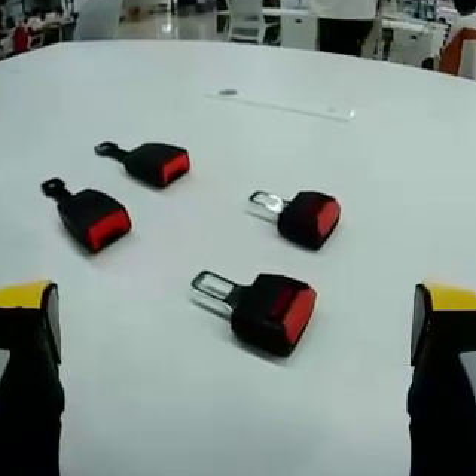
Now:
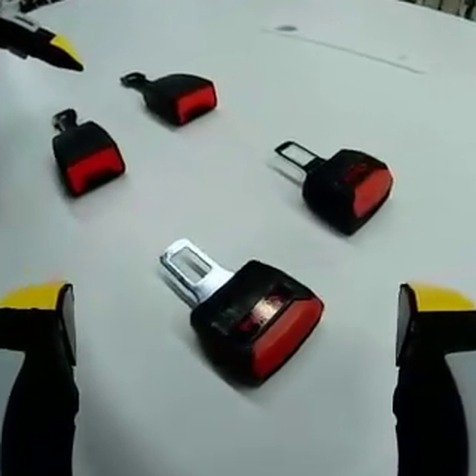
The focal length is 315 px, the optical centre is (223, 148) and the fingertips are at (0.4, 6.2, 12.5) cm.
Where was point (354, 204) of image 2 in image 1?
[319, 227]
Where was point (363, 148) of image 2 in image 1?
[315, 188]
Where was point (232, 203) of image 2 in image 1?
[226, 241]
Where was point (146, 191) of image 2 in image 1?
[154, 241]
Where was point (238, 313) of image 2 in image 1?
[266, 306]
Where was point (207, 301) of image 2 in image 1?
[241, 304]
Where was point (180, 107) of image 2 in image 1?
[164, 173]
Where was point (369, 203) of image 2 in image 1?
[328, 226]
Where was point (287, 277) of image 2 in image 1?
[289, 278]
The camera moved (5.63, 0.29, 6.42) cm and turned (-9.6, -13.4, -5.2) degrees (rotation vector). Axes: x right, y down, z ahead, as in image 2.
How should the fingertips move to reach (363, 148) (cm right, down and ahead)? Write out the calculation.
Match in image 1: (315, 188)
Lens distortion: too large to triangulate
Depth by eye: about 25.3 cm
Right of the camera: about 12.1 cm
Down from the camera: about 0.0 cm
Offset = (right, down, depth) - fingertips = (12.1, 0.0, 25.3) - (0.4, 6.2, 12.5) = (11.7, -6.2, 12.8) cm
Between the fingers? no
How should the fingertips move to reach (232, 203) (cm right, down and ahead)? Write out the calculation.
Match in image 1: (226, 241)
Lens distortion: small
Without the rotation = (226, 241) rotated by (9.6, 13.4, 5.2) degrees = (294, 191)
Disparity in x = 294 - 232 = 62 px
Pixels from centre = 294 - 223 = 71 px
Depth = (focal length * move right - pixels from centre * move ahead) / disparity = (315 * 5.63 - 71 * 6.42) / 62 = (1773.45 - 455.82) / 62 = 1317.63 / 62 = 21.3 cm
Right of the camera = (x - centre x) * depth / focal length = (232 - 223) * 21.3 / 315 = 0.6 cm
Down from the camera = (y - centre y) * depth / focal length = (203 - 148) * 21.3 / 315 = 3.7 cm
Offset = (right, down, depth) - fingertips = (0.6, 3.7, 21.3) - (0.4, 6.2, 12.5) = (0.2, -2.5, 8.8) cm
Between the fingers? no
